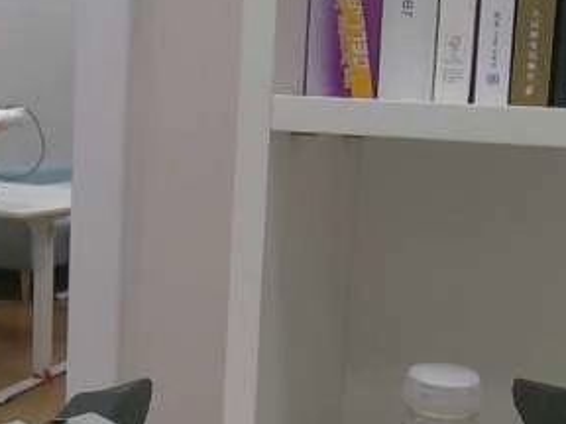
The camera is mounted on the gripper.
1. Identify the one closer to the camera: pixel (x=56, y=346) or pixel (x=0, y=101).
pixel (x=56, y=346)
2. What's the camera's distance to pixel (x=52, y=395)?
2905 millimeters
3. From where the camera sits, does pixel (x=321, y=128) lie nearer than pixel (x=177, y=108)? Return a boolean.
true
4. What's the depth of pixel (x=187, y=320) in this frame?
686 millimeters
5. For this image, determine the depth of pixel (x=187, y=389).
692 millimeters
